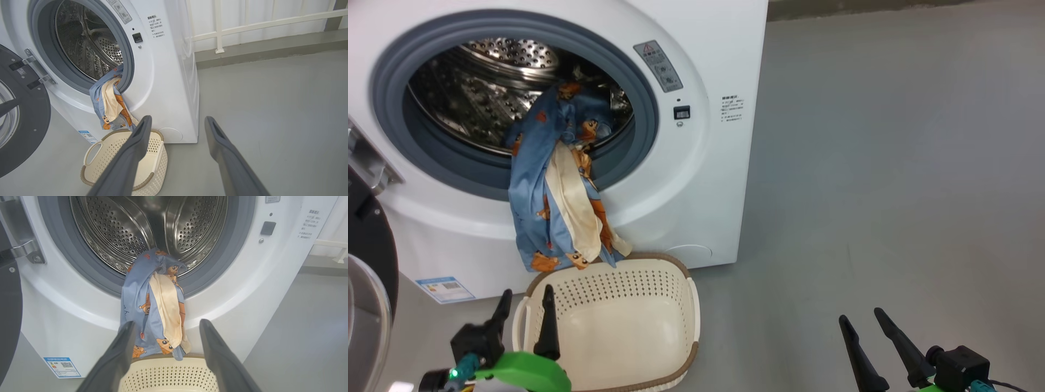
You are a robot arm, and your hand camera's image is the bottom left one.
Of point (181, 224) and point (35, 269), the more remote from the camera is point (181, 224).
Comparing point (47, 319) with point (282, 321), the nearer to the camera is point (47, 319).
Measured from the camera, point (5, 288) is 215 millimetres away.
Point (289, 269) lies at roughly 316 millimetres from the camera.
Point (282, 321) and point (282, 324) are 20 millimetres apart.
Measured in 3D, the distance from point (35, 269) to point (47, 319) is 107 millimetres.
Looking through the camera, point (282, 324) is about 723 millimetres away.
